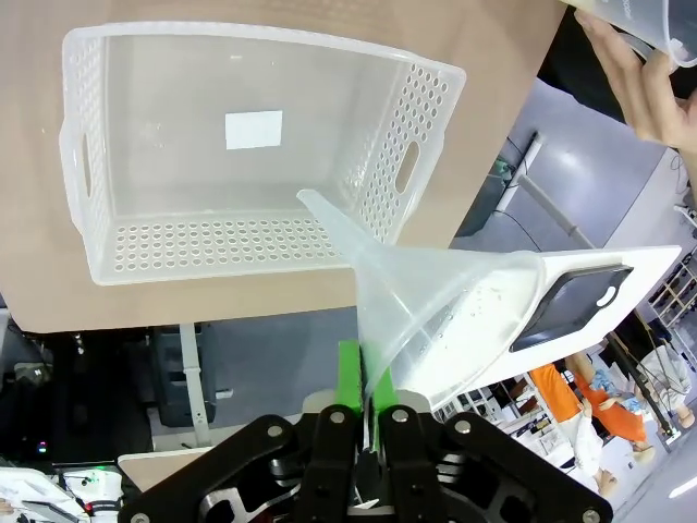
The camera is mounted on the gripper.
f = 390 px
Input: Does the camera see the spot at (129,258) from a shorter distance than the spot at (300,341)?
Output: yes
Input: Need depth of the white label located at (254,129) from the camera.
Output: about 33.1 centimetres
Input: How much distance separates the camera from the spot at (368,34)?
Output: about 30.1 centimetres
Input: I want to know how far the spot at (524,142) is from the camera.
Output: about 161.6 centimetres
